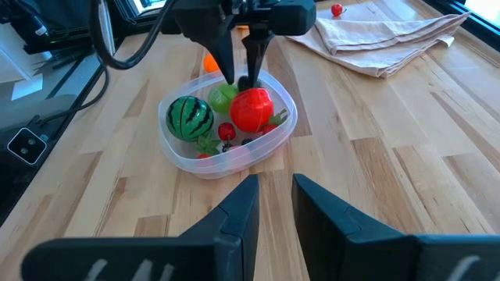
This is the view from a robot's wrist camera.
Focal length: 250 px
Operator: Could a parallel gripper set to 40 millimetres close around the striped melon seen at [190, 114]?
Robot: No.
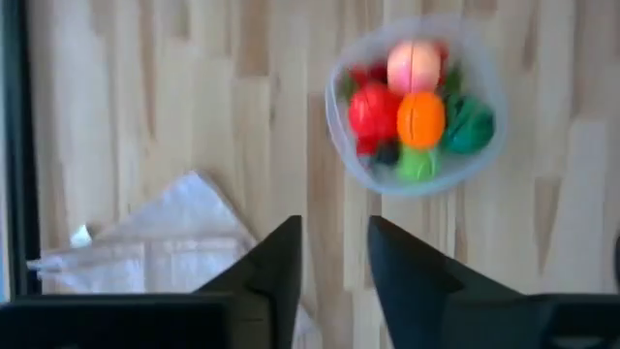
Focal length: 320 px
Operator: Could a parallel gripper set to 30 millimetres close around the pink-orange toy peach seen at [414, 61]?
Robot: No.
